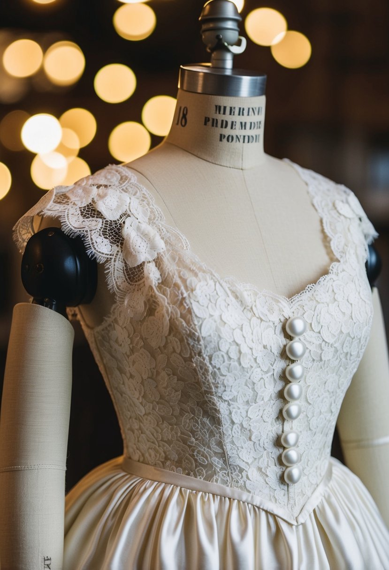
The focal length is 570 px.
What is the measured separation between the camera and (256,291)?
0.87 m

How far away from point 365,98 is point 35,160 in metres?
1.83

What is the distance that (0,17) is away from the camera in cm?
261

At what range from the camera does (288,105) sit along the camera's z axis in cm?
328

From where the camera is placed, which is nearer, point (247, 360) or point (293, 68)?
point (247, 360)

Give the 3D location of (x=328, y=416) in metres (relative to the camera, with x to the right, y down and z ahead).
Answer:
(0.22, 0.22, 0.95)

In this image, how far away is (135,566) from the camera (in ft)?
2.71

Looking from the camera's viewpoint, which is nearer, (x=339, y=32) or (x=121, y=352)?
(x=121, y=352)

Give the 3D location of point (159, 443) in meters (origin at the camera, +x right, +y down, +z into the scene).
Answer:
(-0.06, 0.25, 0.90)

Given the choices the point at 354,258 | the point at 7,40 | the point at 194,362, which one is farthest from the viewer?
the point at 7,40

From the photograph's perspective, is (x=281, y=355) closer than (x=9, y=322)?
Yes

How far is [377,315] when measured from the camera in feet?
3.68

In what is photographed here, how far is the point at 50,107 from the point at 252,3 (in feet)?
4.09

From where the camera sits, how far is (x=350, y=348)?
93 cm

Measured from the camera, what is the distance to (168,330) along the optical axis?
82 centimetres

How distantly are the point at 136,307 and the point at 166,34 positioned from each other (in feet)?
8.59

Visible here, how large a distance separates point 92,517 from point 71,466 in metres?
1.58

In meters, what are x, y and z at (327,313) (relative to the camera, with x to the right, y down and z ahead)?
(0.21, 0.04, 0.89)

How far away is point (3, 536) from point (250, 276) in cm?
52

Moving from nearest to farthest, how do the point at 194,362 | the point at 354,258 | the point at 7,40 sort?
the point at 194,362 → the point at 354,258 → the point at 7,40

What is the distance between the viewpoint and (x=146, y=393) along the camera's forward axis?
875mm

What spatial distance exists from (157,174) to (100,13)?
2.23 meters

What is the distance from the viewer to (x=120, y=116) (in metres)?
3.62
